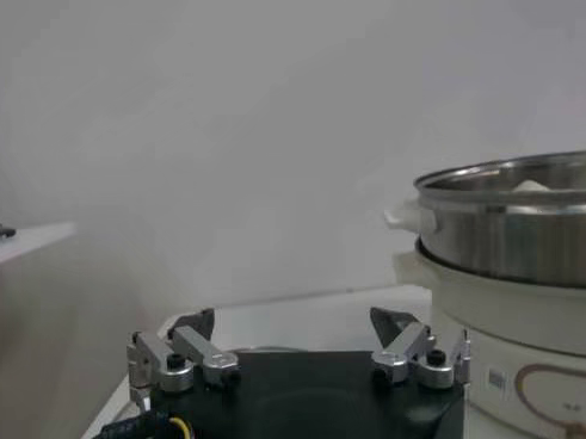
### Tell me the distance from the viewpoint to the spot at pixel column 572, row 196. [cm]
Approx. 28 cm.

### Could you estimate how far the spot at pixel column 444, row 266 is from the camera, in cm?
Approx. 36 cm.

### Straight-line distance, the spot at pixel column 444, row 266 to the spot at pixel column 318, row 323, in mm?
Approx. 306 mm.

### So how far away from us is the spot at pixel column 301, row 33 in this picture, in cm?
Approx. 65 cm.

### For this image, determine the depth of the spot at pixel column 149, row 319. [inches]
Approx. 29 in.

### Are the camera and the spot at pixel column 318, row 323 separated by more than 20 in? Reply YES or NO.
YES.

